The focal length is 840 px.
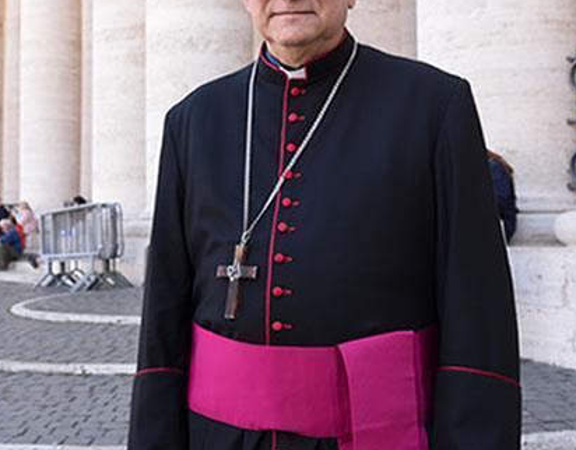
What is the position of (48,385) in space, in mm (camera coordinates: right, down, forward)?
(-1950, 1302, 6831)

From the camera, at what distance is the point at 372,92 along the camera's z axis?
192 centimetres

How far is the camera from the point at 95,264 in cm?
1647

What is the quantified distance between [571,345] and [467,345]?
533cm

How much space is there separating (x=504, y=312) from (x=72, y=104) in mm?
21417

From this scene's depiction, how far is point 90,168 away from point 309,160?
21.7 metres

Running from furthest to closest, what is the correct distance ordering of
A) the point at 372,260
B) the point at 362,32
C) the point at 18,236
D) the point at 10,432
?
the point at 18,236
the point at 362,32
the point at 10,432
the point at 372,260

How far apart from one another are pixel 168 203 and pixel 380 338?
65 centimetres

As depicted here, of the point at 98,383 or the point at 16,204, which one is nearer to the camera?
the point at 98,383

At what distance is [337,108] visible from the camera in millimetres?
1931

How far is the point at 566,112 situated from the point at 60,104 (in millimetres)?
16010

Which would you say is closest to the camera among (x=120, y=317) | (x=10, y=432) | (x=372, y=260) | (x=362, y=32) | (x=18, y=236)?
(x=372, y=260)

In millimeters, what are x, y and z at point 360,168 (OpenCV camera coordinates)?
(156, -122, 1810)

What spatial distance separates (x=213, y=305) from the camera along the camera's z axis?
1.91 m

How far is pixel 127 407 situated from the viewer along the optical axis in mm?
5967

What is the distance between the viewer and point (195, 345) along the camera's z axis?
6.50 feet

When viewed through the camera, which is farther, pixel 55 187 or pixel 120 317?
pixel 55 187

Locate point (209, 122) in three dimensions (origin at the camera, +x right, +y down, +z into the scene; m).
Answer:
(-0.19, -0.25, 2.06)

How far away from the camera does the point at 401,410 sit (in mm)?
1695

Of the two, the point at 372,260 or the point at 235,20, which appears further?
the point at 235,20

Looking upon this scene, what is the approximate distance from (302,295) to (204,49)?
12.0 meters

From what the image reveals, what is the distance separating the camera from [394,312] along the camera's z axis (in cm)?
177

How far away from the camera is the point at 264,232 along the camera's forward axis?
6.07 ft
